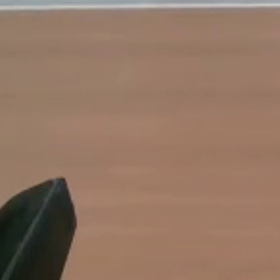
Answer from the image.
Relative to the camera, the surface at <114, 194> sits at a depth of 0.491m.
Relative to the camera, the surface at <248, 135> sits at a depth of 0.537m.
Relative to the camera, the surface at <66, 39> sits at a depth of 0.742m.
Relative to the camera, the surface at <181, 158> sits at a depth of 0.522m.
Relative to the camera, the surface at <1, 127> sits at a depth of 0.597m.
